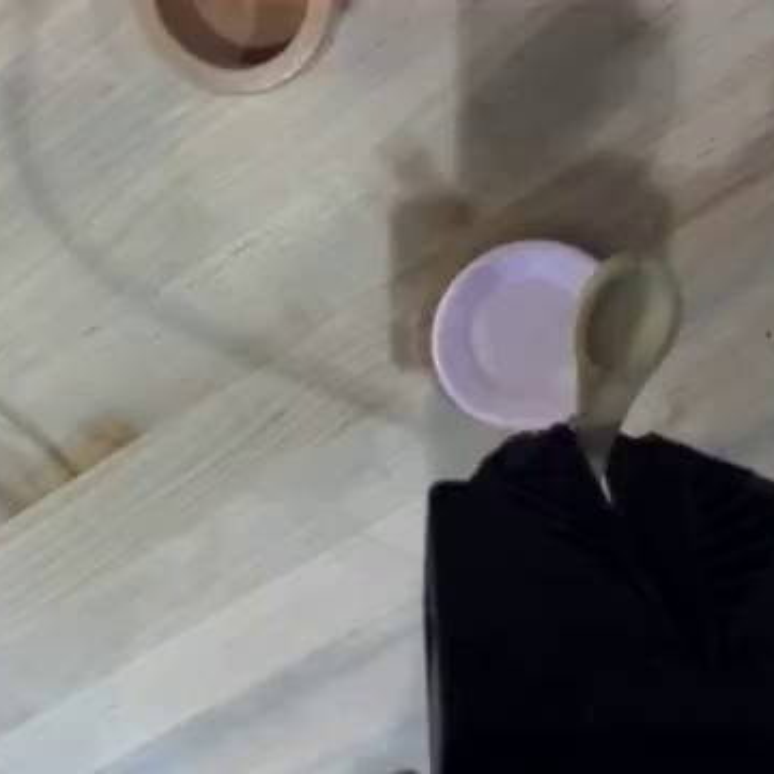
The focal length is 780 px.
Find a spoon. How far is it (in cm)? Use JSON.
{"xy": [620, 342], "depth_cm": 19.8}
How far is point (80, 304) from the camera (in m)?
0.309
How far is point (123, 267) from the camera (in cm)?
30.4
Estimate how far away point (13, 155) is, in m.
0.286
